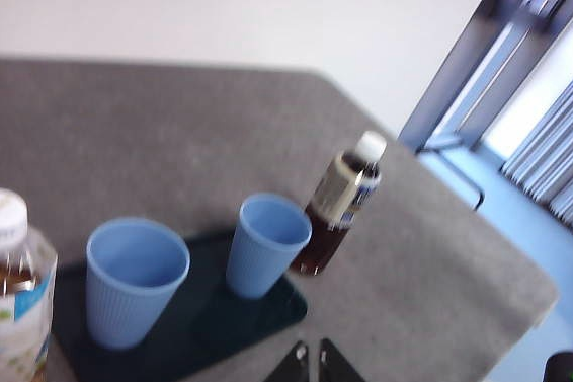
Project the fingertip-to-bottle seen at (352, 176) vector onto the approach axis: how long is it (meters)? 0.409 meters
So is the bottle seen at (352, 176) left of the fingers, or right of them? Right
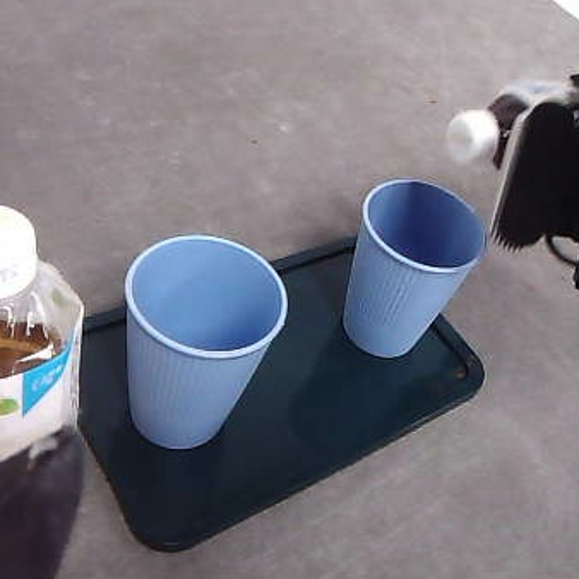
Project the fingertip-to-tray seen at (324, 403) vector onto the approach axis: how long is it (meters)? 0.345 meters
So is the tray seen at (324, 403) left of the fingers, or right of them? Left
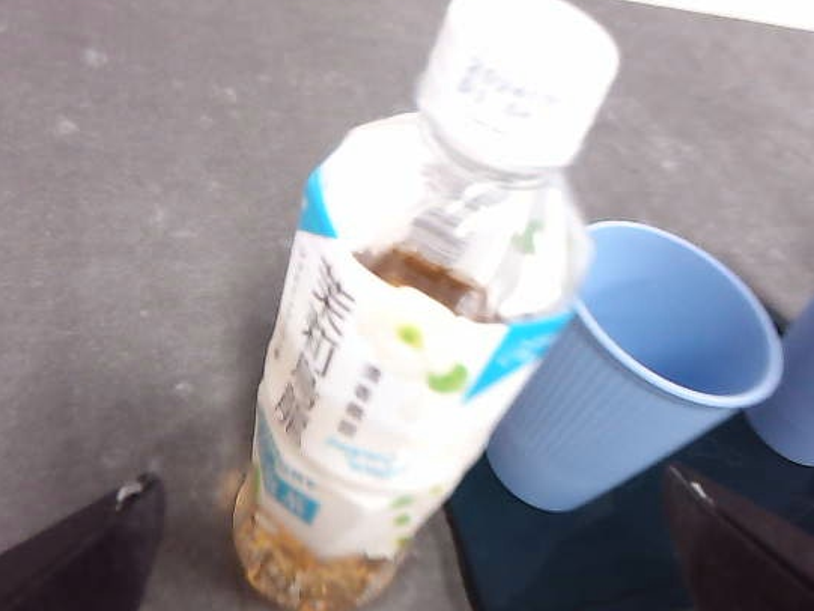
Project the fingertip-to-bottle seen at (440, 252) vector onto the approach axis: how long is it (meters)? 0.020 meters
